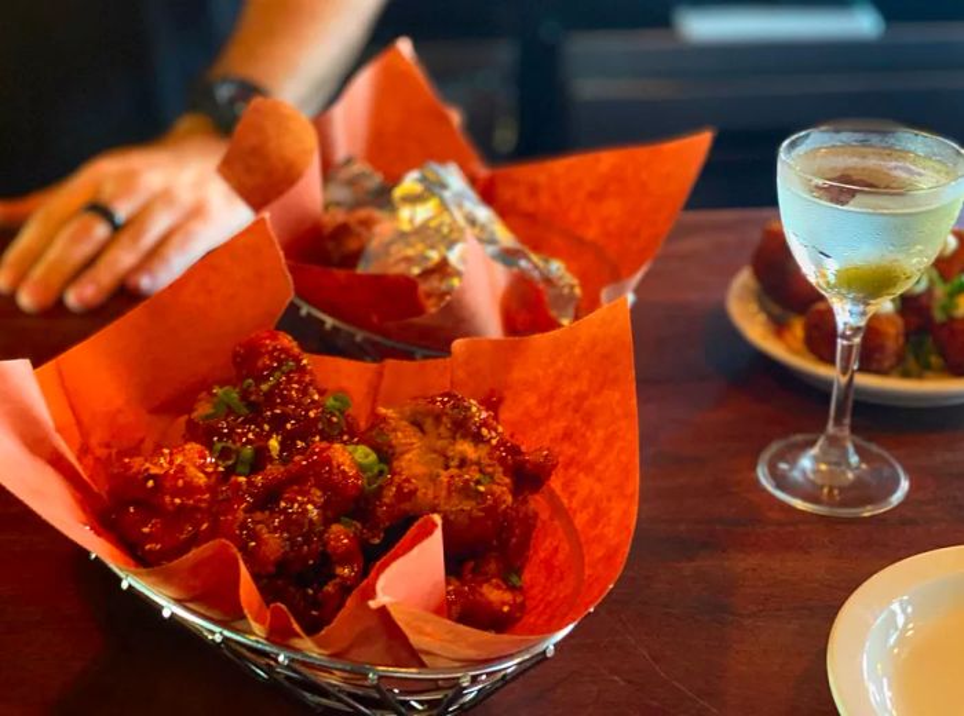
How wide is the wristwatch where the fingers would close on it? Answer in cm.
4.2 cm, roughly.
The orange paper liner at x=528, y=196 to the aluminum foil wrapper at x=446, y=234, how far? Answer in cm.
Just about 12.6 cm.
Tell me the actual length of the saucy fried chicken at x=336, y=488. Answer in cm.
Around 17.1 cm long.
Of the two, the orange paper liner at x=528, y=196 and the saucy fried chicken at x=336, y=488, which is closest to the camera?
That would be the saucy fried chicken.
